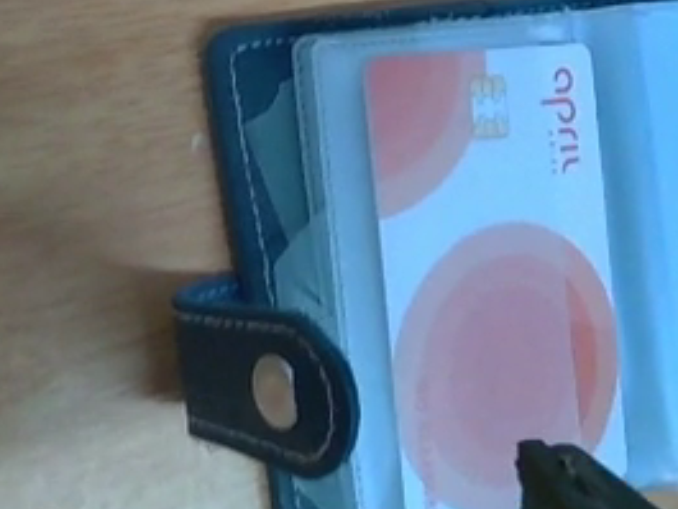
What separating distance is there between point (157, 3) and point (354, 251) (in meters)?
0.053

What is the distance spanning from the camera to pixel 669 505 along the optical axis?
22.6 centimetres

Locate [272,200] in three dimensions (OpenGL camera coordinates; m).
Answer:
(-0.011, 0.009, -0.166)

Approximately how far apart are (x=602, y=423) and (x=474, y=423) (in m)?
0.032

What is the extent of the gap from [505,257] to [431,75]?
0.118ft

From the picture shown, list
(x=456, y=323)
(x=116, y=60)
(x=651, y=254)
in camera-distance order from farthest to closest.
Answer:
(x=651, y=254)
(x=456, y=323)
(x=116, y=60)

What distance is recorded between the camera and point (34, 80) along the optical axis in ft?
0.492

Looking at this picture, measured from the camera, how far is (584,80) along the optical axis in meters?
0.195

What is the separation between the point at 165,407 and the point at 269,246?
31mm

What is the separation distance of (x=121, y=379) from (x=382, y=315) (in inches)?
1.77

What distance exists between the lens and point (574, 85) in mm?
194

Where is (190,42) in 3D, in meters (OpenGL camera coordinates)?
(-0.025, 0.035, -0.163)

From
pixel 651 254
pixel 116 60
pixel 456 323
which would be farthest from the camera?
pixel 651 254

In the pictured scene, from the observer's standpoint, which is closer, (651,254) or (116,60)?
(116,60)

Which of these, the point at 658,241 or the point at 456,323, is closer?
the point at 456,323

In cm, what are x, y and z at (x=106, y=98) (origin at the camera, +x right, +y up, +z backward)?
(-3.7, 2.5, -15.6)

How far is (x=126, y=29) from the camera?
15.7cm

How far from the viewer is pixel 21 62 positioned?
149mm

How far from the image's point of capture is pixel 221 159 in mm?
166

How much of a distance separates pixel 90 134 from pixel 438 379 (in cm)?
7.4

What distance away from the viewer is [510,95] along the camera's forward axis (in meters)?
0.186

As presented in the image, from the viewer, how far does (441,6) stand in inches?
7.27
